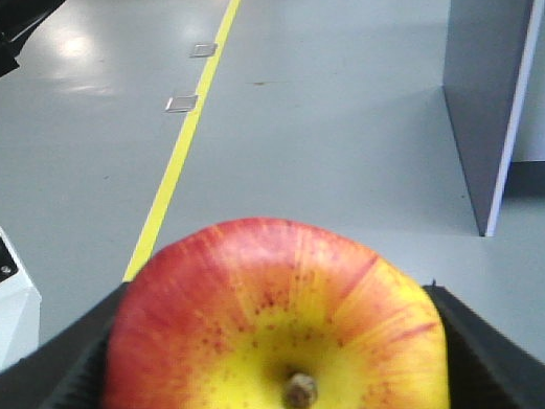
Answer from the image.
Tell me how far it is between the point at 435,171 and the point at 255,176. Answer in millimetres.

599 mm

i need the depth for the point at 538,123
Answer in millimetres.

1543 mm

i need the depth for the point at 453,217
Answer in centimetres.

151.8 cm

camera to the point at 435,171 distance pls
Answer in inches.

65.8 in

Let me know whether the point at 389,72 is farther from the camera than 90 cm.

yep

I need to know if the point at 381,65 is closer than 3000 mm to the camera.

yep

